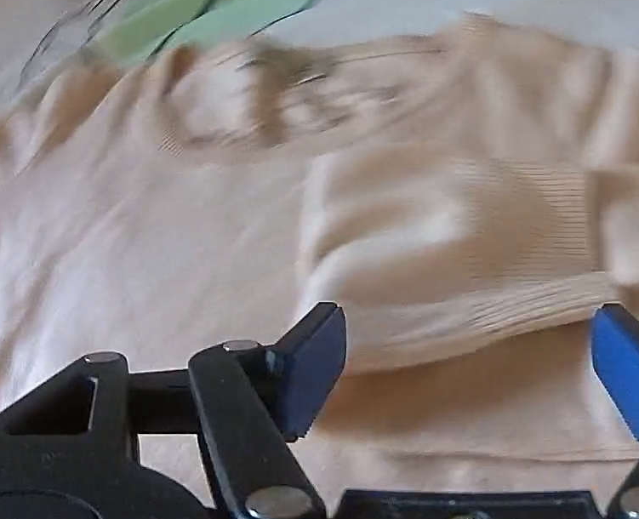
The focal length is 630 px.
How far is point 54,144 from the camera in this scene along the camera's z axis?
0.327 m

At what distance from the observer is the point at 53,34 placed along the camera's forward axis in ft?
1.455

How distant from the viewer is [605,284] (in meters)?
0.171

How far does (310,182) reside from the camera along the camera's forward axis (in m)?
0.237

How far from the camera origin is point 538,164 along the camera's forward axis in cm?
20.9

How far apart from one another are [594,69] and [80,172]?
0.804 ft

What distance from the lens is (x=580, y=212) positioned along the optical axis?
7.53 inches

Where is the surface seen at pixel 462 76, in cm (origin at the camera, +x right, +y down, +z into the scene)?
(5.9, -7.8, 25.8)

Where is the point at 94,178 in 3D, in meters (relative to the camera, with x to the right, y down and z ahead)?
(-0.109, -0.035, 0.292)

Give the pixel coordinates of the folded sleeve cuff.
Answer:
(462,259)

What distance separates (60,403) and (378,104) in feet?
0.678

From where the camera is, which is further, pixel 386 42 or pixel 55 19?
pixel 55 19

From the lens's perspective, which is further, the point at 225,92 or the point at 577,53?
the point at 225,92

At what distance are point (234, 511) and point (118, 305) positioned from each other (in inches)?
7.29

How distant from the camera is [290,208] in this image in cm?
23.6

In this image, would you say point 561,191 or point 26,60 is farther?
point 26,60

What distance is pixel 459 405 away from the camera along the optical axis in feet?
0.579
